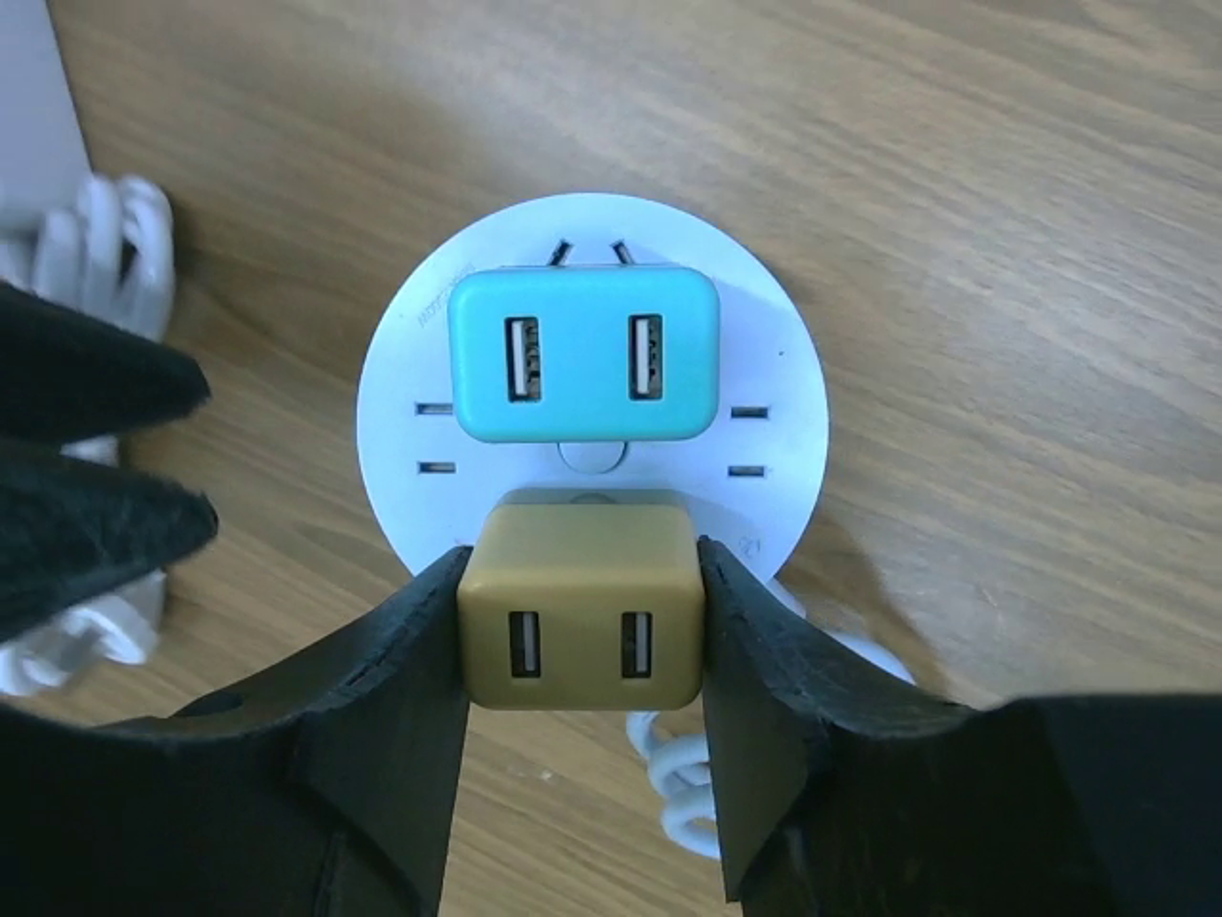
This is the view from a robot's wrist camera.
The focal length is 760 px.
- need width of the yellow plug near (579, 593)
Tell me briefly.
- 3.9 centimeters
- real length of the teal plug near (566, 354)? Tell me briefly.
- About 4.4 centimeters, I think.
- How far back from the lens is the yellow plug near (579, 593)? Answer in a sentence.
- It's roughly 11.9 centimeters from the lens.
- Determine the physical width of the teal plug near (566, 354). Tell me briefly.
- Around 2.8 centimeters across.
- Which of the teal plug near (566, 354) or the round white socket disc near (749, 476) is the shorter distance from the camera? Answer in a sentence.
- The teal plug is closer.
